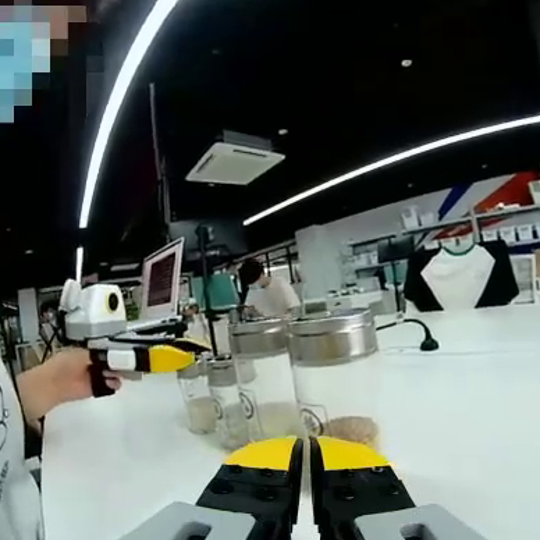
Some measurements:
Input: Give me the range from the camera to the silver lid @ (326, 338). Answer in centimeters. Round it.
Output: 16 cm.
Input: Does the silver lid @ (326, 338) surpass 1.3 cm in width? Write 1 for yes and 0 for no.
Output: 1
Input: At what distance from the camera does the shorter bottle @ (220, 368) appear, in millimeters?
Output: 247 mm.
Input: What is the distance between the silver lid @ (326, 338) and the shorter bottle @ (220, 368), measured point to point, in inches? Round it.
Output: 5 in.
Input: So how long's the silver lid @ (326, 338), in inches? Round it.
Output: 2 in.
